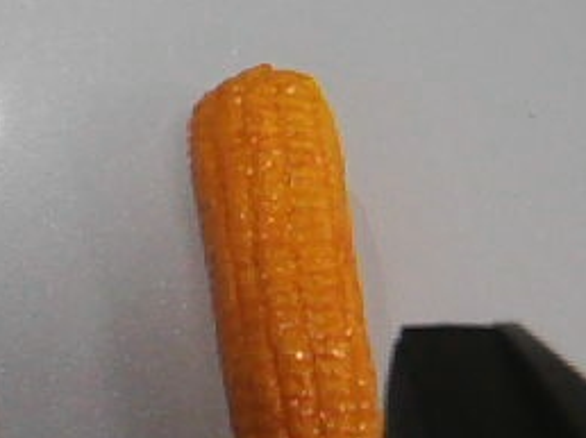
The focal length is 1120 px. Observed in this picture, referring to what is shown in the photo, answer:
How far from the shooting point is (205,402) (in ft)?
1.065

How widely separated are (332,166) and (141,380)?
8.3 cm

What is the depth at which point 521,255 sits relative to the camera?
0.347 m

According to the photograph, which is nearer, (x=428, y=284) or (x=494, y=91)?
(x=428, y=284)

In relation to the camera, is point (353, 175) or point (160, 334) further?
point (353, 175)

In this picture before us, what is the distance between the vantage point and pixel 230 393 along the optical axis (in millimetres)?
299

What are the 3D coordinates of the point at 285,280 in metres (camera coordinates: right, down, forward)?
(-0.002, 0.016, 0.294)

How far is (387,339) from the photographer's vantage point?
0.335 meters

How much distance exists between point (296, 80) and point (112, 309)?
8.8 centimetres

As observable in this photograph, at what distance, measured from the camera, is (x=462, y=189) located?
0.355m

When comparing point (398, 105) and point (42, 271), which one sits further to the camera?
point (398, 105)

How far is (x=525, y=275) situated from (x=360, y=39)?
9.5 centimetres

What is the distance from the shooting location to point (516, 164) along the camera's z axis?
1.179ft

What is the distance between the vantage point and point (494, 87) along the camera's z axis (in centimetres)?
37.0

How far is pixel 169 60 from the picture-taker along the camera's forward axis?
1.220ft

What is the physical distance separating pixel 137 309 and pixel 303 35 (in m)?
0.111

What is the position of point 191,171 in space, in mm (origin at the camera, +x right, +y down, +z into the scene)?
(-29, -14, 320)

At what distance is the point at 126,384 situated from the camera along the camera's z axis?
1.070 feet

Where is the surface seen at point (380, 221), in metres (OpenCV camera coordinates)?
(0.026, 0.000, 0.350)

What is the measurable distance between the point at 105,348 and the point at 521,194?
0.135 m
